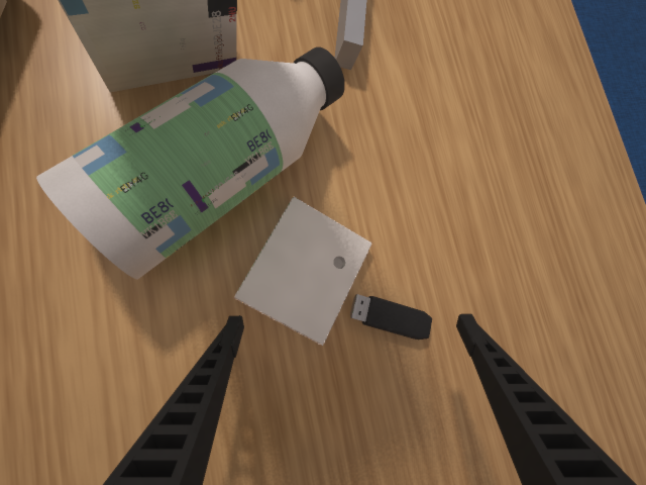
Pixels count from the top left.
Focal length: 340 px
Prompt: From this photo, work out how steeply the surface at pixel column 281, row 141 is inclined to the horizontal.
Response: approx. 51 degrees

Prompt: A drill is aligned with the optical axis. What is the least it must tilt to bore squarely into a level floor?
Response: approx. 18 degrees

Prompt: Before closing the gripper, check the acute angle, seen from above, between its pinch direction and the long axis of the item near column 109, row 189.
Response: approx. 42 degrees

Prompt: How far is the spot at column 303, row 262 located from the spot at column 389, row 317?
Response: approx. 6cm

